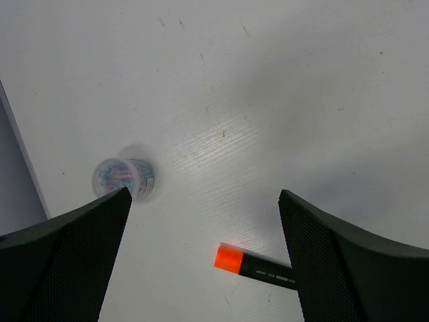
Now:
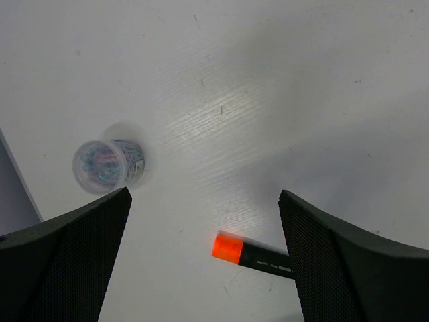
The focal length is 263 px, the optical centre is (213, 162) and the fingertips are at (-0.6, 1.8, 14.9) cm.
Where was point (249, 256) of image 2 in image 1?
[249, 266]
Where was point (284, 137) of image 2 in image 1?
[279, 158]
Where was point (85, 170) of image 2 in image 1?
[102, 184]
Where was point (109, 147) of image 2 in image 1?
[126, 164]
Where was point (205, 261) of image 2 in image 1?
[208, 272]
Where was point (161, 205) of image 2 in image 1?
[168, 219]
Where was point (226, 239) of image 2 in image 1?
[228, 250]
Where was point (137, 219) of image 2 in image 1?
[144, 231]
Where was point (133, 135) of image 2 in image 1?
[145, 155]
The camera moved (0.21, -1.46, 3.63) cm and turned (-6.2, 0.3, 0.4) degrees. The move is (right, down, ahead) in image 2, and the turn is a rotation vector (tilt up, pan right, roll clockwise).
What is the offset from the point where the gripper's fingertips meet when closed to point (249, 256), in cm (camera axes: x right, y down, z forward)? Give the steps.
Match in image 1: (249, 266)
Lens distortion: small
Without the rotation = (249, 266) rotated by (6.2, -0.3, -0.4) degrees = (247, 234)
Disparity in y = 234 − 256 = -22 px
Pixels from centre = 234 − 162 = 72 px
Depth = (focal length × move down − pixels from centre × move ahead) / disparity = (263 × (-1.46) − 72 × 3.63) / (-22) = (-383.98 − 261.36) / (-22) = -645.34 / (-22) = 29.3 cm
Right of the camera = (x − centre x) × depth / focal length = (249 − 213) × 29.3 / 263 = 4.0 cm
Down from the camera = (y − centre y) × depth / focal length = (256 − 162) × 29.3 / 263 = 10.5 cm
Offset = (right, down, depth) − fingertips = (4.0, 10.5, 29.3) − (-0.6, 1.8, 14.9) = (4.6, 8.7, 14.4) cm
Between the fingers? no
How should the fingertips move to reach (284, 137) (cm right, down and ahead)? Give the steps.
Match in image 1: (279, 158)
Lens distortion: small
Without the rotation = (279, 158) rotated by (6.2, -0.3, -0.4) degrees = (278, 129)
Disparity in y = 129 − 137 = -8 px, too small to triangulate
Estimated depth ≈ 28.5 cm
Right of the camera = (x − centre x) × depth / focal length = (284 − 213) × 28.5 / 263 = 7.7 cm
Down from the camera = (y − centre y) × depth / focal length = (137 − 162) × 28.5 / 263 = -2.7 cm
Offset = (right, down, depth) − fingertips = (7.7, -2.7, 28.5) − (-0.6, 1.8, 14.9) = (8.3, -4.5, 13.6) cm
Between the fingers? no
